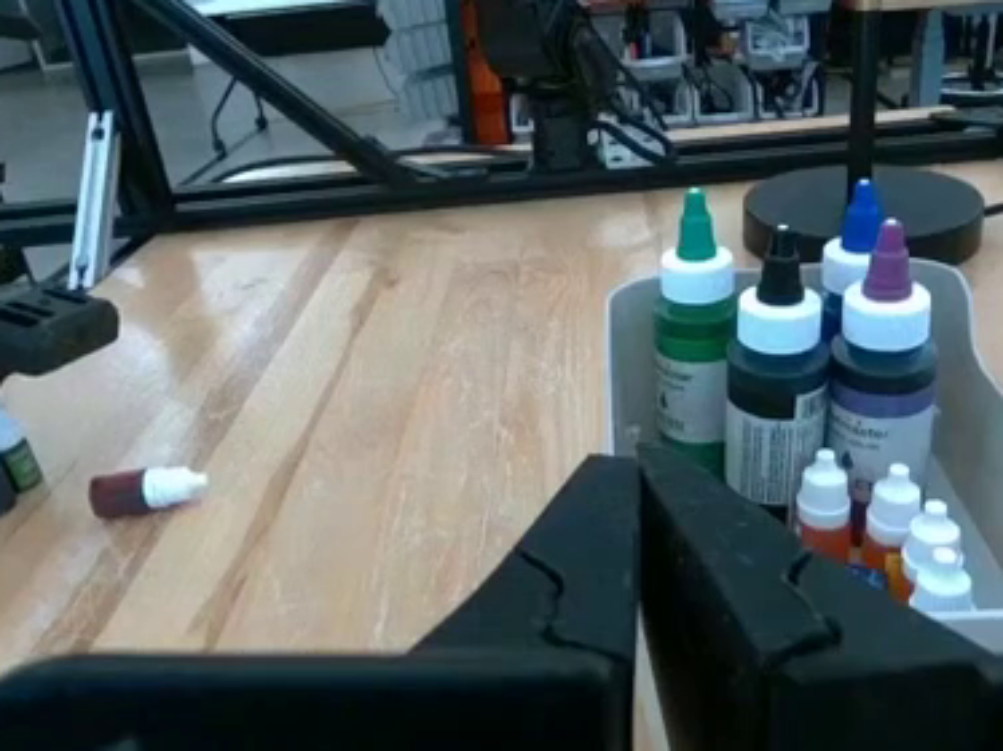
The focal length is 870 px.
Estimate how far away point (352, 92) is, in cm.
372.5
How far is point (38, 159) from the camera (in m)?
3.330
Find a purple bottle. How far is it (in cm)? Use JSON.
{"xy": [880, 350], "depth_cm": 28.0}
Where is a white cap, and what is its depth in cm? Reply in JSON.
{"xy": [948, 586], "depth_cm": 24.6}
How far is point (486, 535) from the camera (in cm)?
34.8
